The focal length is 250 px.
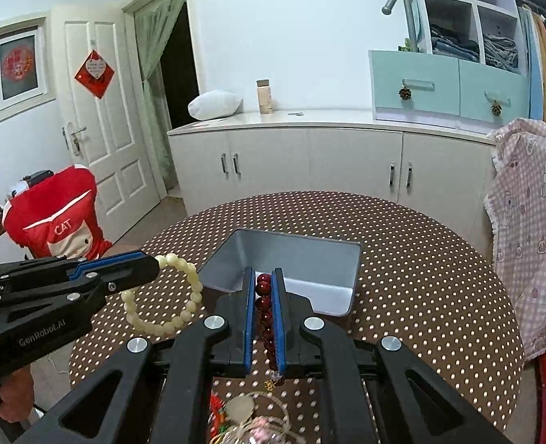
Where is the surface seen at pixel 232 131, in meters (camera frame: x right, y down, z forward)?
(-0.177, -0.402, 1.049)

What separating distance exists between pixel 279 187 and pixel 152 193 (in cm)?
157.1

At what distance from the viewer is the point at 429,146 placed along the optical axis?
2.463ft

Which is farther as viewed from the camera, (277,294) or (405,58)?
(405,58)

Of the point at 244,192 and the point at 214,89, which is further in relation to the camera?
the point at 214,89

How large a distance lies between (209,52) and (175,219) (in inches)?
51.75

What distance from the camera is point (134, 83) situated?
5.607 ft

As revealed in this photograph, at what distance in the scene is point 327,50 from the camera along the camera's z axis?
3.575ft

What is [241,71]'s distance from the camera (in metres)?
1.34

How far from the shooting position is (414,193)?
86.2 centimetres

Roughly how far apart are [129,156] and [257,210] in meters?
1.87

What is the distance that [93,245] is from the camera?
0.81 metres

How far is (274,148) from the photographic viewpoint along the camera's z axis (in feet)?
3.33

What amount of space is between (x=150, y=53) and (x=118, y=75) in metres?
0.34

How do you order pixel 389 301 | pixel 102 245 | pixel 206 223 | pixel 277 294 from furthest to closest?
pixel 102 245 → pixel 206 223 → pixel 389 301 → pixel 277 294

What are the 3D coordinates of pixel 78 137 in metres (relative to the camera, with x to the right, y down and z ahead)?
(-1.334, -0.574, 1.261)

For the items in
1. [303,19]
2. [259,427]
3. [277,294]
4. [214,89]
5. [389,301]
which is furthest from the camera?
[214,89]

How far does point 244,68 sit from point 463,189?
134.6 centimetres

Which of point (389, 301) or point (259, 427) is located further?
point (389, 301)

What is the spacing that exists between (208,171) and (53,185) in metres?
0.76

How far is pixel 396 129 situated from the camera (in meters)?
0.78

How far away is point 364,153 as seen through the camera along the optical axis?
2.873 ft

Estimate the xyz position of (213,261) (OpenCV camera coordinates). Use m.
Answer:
(-0.060, 0.041, 0.247)
